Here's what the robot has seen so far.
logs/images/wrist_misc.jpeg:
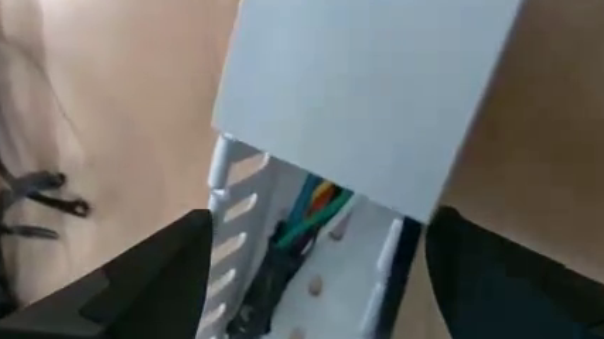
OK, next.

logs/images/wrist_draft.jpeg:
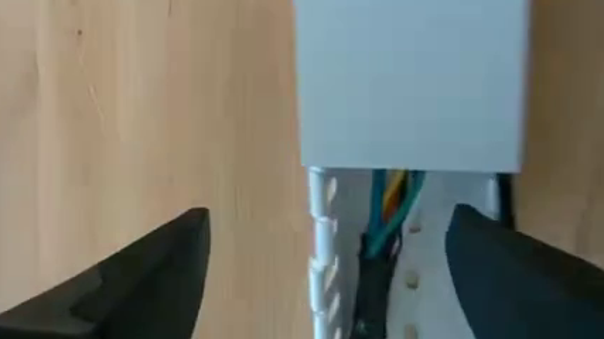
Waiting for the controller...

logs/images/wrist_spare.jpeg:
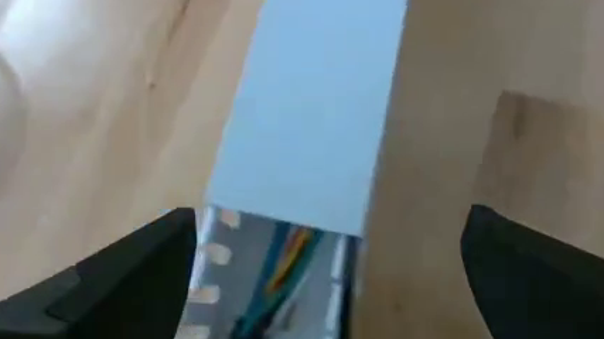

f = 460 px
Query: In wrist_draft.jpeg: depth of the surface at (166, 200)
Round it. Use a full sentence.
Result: The surface at (166, 200) appears at a camera distance of 19 centimetres.
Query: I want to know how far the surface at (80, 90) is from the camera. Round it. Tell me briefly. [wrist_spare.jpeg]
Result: The depth at the surface at (80, 90) is 22 centimetres.
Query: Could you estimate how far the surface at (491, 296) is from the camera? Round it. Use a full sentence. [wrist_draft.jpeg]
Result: The distance between the lens and the surface at (491, 296) is 9 centimetres.
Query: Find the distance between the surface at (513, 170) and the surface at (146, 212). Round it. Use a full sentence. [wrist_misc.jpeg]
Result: The distance separating the surface at (513, 170) and the surface at (146, 212) is roughly 13 centimetres.
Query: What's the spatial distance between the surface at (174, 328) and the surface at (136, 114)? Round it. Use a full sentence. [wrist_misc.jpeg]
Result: Measured in 3D, the distance from the surface at (174, 328) to the surface at (136, 114) is 11 centimetres.
